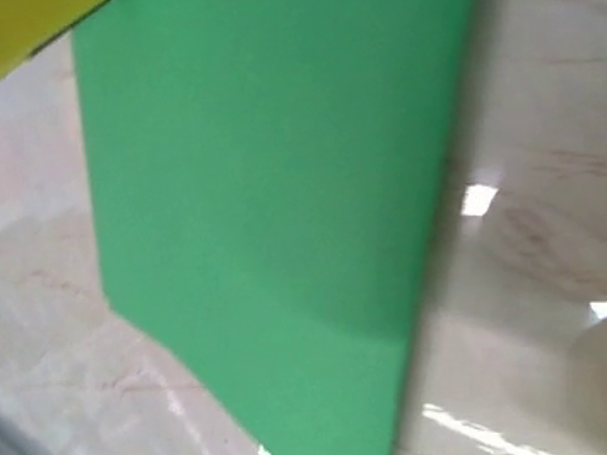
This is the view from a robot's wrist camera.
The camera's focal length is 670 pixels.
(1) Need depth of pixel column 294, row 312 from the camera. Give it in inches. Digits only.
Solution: 5.2
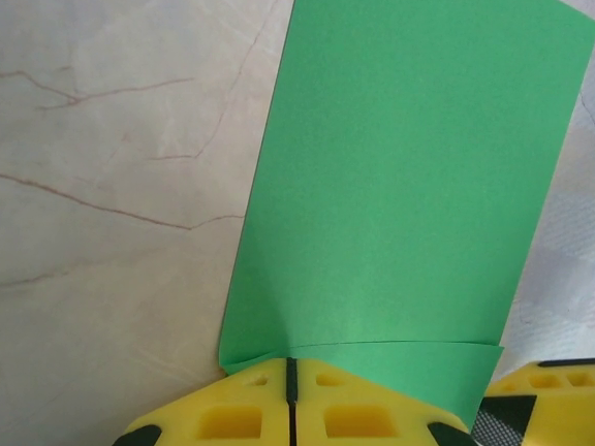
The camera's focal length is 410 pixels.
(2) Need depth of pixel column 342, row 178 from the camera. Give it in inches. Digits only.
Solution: 3.4
